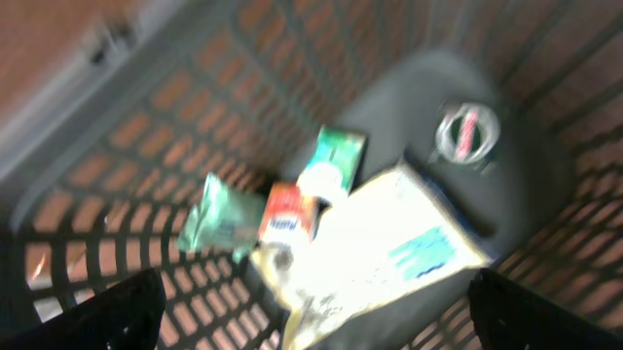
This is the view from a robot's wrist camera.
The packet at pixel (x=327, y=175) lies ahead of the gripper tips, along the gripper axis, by 0.24 metres.
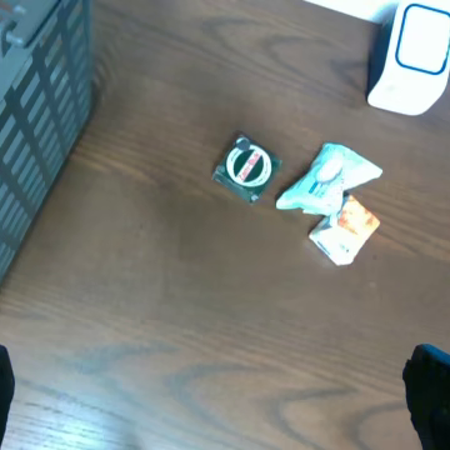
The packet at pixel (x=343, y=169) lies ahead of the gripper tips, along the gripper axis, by 0.40 metres.
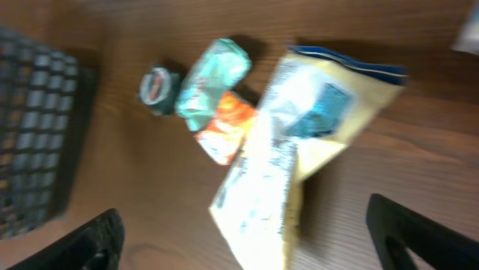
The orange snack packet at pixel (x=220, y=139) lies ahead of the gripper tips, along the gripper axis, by 0.17 metres.
